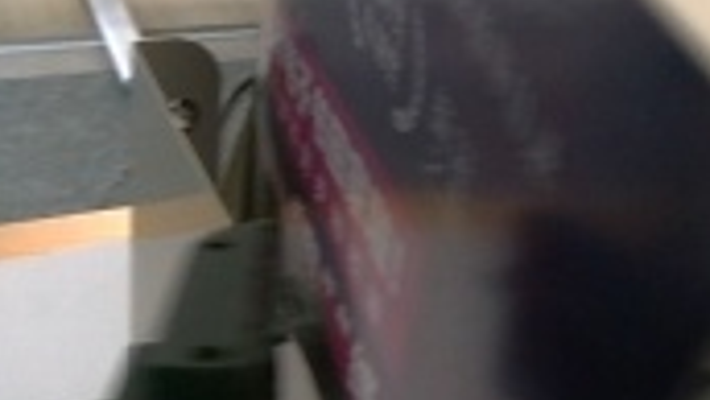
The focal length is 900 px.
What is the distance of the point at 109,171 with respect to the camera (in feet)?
4.821

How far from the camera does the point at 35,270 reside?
39.4cm

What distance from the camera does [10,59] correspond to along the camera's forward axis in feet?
5.517

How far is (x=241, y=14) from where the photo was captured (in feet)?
6.626

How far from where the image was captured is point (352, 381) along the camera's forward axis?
9.7 cm

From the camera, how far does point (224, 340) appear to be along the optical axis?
0.091 metres

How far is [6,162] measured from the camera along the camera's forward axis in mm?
1443

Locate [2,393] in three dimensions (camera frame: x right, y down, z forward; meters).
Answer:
(-0.136, 0.075, 0.337)

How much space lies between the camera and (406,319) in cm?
8.3

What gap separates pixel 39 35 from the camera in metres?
1.770
